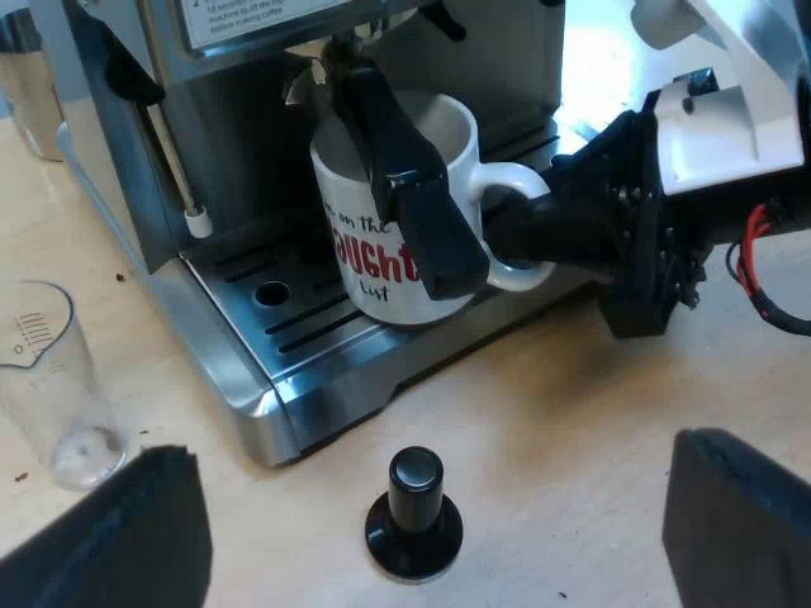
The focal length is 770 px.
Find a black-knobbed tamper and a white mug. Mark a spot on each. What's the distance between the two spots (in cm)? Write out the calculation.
Black-knobbed tamper: pixel (415, 513), depth ≈ 35.4 cm
White mug: pixel (368, 253), depth ≈ 37.2 cm
Gap in the image plane ≈ 12.4 cm
Depth gap = 37.2 − 35.4 = 1.8 cm
Straight-line distance = √(gap in the image plane² + depth gap²) = √(12.4² + 1.8²) = 12.5 cm
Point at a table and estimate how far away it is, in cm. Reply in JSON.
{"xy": [570, 405], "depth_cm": 45.2}
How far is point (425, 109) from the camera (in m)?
0.397
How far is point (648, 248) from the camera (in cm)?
29.3
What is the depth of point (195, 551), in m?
0.114
